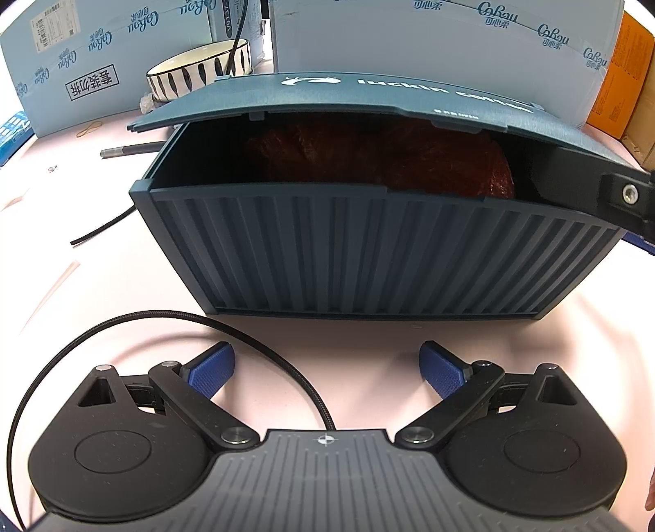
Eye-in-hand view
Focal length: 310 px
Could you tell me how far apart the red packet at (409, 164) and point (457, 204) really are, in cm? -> 5.1
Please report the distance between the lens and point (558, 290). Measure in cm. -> 12.7
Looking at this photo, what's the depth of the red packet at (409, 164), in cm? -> 13.2
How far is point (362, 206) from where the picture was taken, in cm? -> 9.4
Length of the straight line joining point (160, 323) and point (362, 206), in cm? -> 13.5
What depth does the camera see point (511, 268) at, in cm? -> 11.5
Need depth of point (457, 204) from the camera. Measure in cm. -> 9.0
